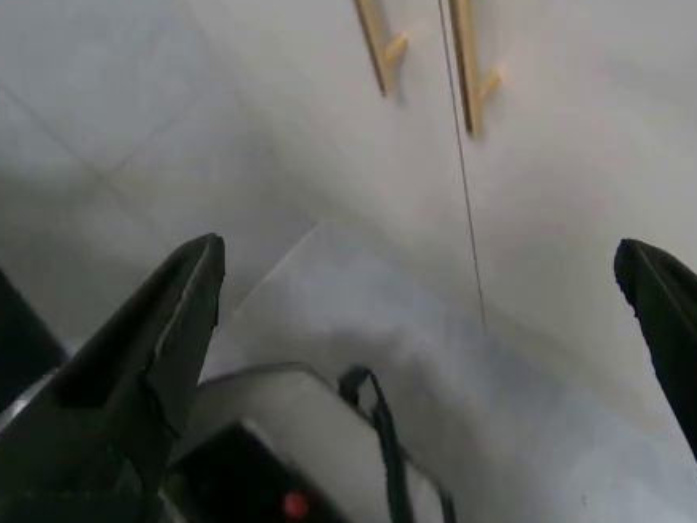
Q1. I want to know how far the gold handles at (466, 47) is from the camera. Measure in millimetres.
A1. 358

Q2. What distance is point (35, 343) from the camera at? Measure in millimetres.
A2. 549

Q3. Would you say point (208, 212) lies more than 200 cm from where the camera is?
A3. no

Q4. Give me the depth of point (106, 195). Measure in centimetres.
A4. 73

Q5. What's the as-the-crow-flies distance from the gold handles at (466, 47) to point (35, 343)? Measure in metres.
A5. 0.50

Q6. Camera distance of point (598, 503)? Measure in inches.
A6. 26

